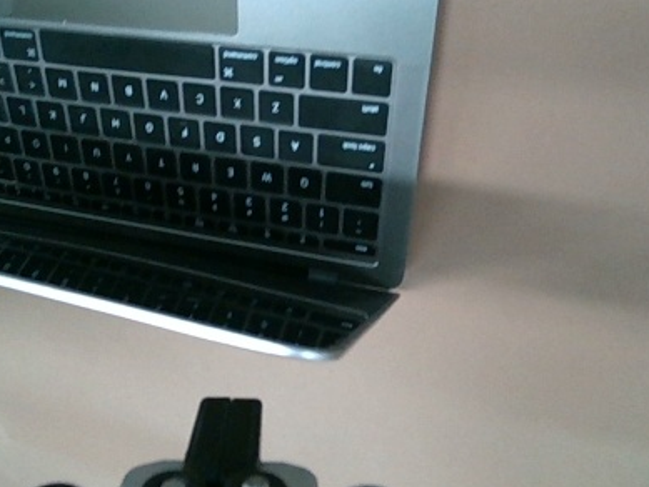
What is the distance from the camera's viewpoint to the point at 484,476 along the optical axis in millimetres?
397

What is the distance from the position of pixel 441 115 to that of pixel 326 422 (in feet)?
0.693

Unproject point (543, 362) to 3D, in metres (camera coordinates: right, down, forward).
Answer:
(0.111, 0.061, 0.344)

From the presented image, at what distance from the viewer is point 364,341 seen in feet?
1.196

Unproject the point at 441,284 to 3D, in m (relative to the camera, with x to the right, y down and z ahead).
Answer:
(0.058, 0.020, 0.333)

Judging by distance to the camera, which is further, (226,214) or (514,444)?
(514,444)

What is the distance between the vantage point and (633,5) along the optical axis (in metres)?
0.247

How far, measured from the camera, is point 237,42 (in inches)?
11.05

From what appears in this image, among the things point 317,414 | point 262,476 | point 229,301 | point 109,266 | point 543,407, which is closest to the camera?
point 262,476

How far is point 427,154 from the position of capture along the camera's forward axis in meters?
0.297

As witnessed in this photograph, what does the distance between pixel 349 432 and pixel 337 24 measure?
25.1 centimetres

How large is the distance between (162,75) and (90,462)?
0.332m

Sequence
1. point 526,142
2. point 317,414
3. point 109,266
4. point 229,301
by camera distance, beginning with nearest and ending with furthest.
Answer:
point 526,142 → point 229,301 → point 109,266 → point 317,414

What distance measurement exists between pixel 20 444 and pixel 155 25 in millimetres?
380

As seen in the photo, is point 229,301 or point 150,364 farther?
point 150,364

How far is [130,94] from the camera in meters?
0.305

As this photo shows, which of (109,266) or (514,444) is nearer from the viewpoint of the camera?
(109,266)

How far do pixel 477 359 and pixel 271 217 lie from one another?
0.134 meters

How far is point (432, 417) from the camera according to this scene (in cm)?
38.3

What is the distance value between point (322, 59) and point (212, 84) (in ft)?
0.180

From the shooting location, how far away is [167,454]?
46.5 cm

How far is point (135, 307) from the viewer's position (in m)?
0.293

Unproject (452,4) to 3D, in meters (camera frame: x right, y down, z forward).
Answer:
(0.052, -0.097, 0.260)
